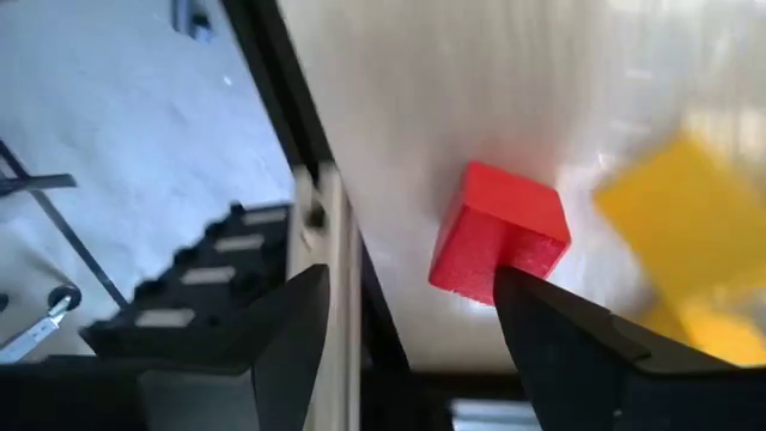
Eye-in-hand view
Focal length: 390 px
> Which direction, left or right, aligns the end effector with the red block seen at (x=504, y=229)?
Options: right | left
right
